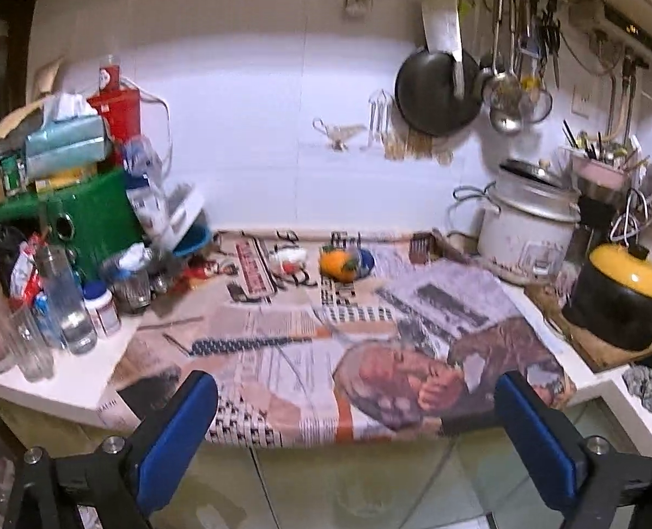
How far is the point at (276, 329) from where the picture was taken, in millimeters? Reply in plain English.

Roughly 567 millimeters.

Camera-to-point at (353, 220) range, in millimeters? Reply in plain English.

It's about 882 millimeters away.

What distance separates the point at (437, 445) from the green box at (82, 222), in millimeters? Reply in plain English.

My estimate is 751 millimeters.

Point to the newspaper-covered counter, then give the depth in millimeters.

(300, 354), 517 millimeters

